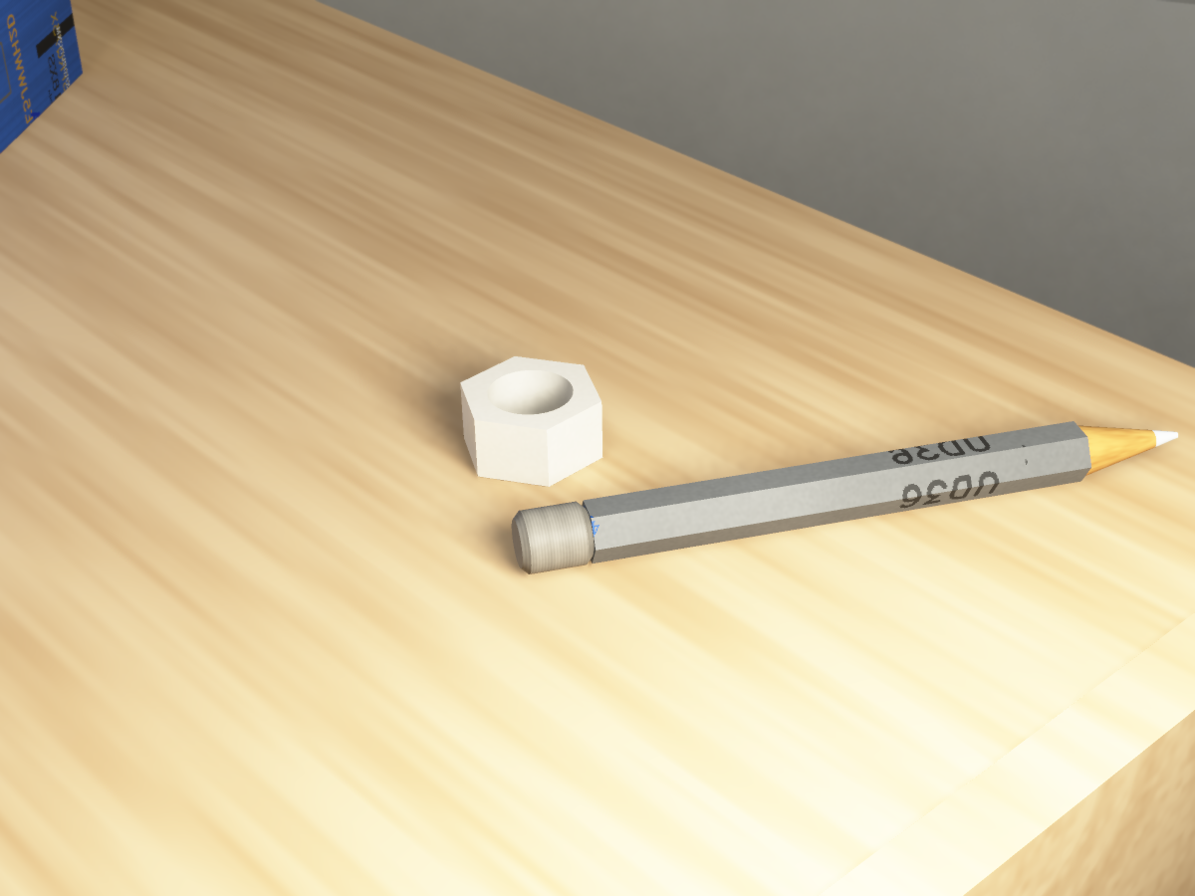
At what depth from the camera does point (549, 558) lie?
0.260 metres

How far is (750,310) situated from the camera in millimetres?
327

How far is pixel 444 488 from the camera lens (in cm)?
28.3

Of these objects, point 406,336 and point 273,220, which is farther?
point 273,220

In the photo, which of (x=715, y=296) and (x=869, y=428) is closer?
(x=869, y=428)

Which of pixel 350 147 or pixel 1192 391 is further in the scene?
pixel 350 147

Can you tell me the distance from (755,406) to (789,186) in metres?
0.623

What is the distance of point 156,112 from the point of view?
405 mm

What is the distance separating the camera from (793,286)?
33.4cm

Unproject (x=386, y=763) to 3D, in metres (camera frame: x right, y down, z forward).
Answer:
(-0.026, 0.038, 0.232)

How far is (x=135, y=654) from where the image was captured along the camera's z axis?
25.1 centimetres

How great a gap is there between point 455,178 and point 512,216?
0.83 inches

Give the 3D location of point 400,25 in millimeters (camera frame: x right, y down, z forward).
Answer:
(-97, -209, 943)

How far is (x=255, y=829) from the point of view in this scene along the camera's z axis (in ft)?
0.732

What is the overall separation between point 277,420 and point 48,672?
0.213ft

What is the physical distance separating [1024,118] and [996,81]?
2.1 cm

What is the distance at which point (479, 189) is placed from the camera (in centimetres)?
37.0

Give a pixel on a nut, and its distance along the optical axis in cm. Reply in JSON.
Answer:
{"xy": [532, 436], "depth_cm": 27.8}
